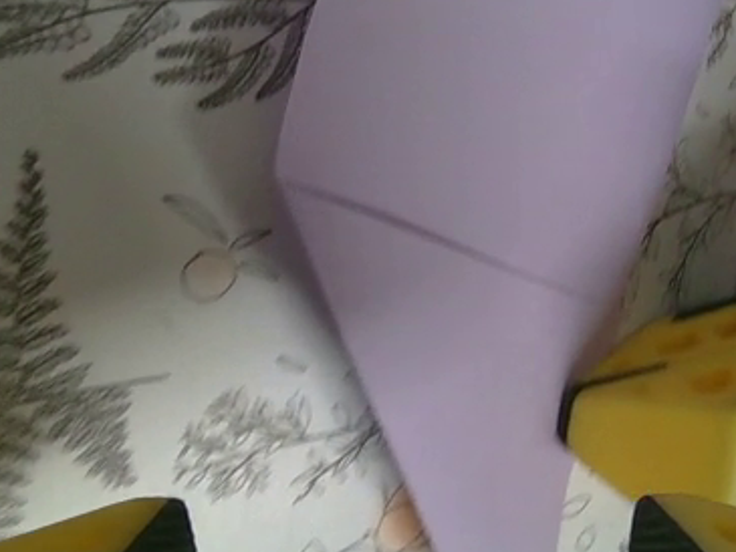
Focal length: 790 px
real distance the point at (297,355) to the point at (601,516)	10.1 centimeters
the point at (31,359) distance from lens	10.7 centimeters
camera-to-point at (684,456) distance	14.8 centimeters
depth reading for the point at (374,63)	13.0 centimeters
farther of the point at (601,516) and the point at (208,218)	the point at (601,516)
camera-to-point at (474,289) distance	15.1 centimeters
the point at (297,355) camera distance	13.1 centimeters
